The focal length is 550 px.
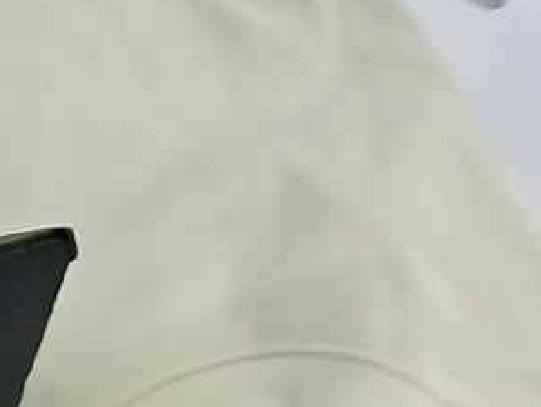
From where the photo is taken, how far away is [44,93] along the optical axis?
0.157 meters

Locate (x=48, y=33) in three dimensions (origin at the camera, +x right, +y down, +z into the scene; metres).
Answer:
(-0.063, -0.049, 0.168)

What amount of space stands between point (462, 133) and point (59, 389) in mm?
182

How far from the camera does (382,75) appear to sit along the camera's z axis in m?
0.229

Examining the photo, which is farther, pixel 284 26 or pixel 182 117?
pixel 284 26

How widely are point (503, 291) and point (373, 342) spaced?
0.064 meters

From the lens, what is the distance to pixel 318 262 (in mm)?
165

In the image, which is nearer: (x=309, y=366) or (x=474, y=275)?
(x=309, y=366)

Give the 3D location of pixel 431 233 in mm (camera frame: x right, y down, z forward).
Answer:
(58, 11, 191)

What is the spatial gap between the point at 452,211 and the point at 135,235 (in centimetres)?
11.7

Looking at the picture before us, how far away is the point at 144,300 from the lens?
13.8 centimetres

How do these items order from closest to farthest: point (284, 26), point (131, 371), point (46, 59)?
point (131, 371)
point (46, 59)
point (284, 26)

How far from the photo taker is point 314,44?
0.220 meters

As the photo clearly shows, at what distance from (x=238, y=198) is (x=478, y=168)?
0.372 feet

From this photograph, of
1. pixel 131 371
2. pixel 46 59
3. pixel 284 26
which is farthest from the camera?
pixel 284 26

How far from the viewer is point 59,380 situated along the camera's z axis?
0.121 m

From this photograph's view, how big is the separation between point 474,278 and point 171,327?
10.9 centimetres

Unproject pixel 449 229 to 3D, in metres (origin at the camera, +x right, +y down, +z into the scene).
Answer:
(0.066, 0.010, 0.196)

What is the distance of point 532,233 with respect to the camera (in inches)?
8.49

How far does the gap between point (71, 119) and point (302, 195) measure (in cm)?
6.9

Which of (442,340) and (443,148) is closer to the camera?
(442,340)

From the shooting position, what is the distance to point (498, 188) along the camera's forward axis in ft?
0.728

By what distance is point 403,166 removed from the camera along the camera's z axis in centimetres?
20.4
